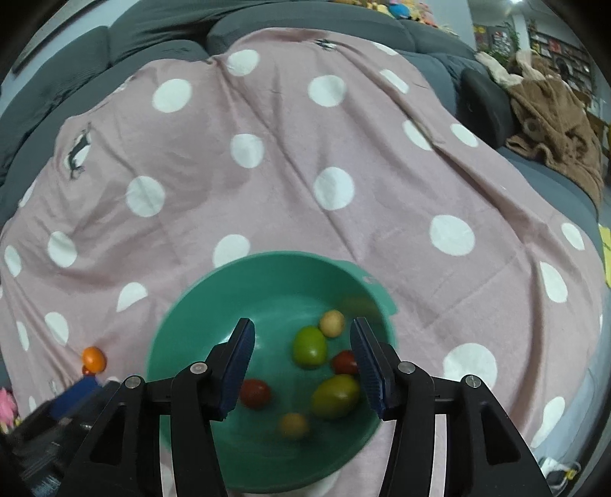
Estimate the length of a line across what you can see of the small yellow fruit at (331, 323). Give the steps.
Actual size ~ 2.5 cm
Endpoints: (323, 314), (341, 333)
Size in pixels = sqrt((341 - 323)**2 + (333 - 314)**2) = 26 px
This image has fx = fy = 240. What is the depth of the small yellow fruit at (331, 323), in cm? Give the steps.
Depth = focal length * actual size / size in pixels = 240 * 2.5 / 26 = 23.1 cm
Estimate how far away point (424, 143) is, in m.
0.32
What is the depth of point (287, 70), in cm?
32.2
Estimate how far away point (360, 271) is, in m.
0.19
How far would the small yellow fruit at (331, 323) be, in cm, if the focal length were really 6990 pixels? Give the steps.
Depth = focal length * actual size / size in pixels = 6990 * 2.5 / 26 = 672.1 cm
